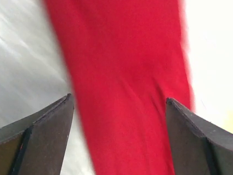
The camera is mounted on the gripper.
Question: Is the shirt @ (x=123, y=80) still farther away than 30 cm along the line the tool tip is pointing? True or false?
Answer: False

